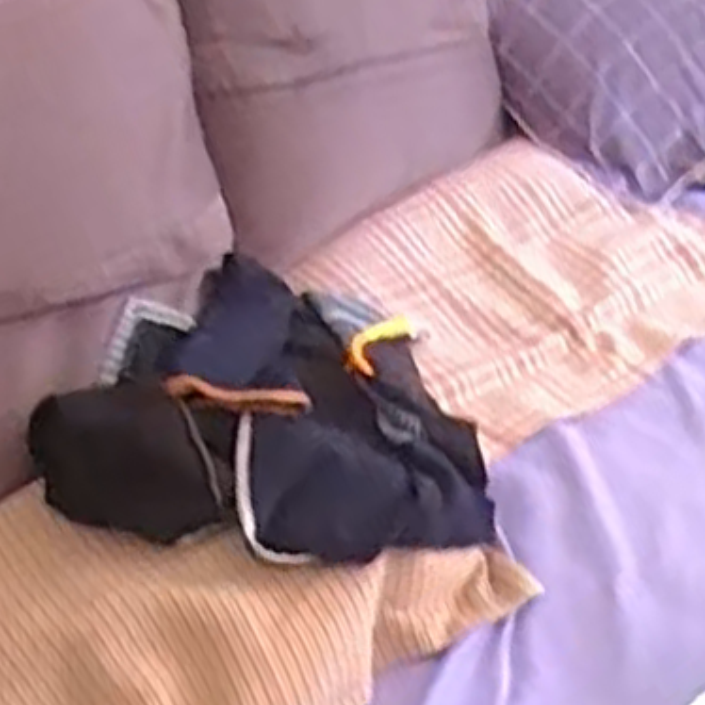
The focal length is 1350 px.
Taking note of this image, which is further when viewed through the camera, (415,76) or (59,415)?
(415,76)

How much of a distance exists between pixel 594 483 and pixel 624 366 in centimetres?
18.1

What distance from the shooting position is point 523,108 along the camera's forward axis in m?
1.500

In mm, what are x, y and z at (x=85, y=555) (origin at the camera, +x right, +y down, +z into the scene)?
(-194, 147, 975)

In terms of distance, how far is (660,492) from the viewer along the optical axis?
1.104m

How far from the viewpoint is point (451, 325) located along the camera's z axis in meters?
1.265

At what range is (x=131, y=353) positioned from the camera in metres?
1.095

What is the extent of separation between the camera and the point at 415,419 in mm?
1077

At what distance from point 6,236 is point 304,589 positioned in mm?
429

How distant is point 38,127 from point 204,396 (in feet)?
0.914

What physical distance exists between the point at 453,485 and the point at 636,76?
66.6 centimetres

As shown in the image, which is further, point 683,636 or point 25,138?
point 25,138

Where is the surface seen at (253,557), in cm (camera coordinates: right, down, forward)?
(-7.1, 14.7, 96.3)

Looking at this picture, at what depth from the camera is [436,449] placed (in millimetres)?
1079

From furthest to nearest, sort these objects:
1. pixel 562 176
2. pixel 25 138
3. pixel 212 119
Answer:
pixel 562 176
pixel 212 119
pixel 25 138

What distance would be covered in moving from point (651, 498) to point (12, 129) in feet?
1.966

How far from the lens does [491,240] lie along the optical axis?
4.333 feet

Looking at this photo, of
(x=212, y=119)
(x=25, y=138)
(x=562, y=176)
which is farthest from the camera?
(x=562, y=176)

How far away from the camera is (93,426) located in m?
1.003

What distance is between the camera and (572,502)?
110.8 cm

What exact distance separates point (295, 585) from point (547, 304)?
1.521 feet

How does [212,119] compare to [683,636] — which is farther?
[212,119]

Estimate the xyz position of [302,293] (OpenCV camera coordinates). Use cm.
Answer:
(-4.6, -5.4, 124.5)
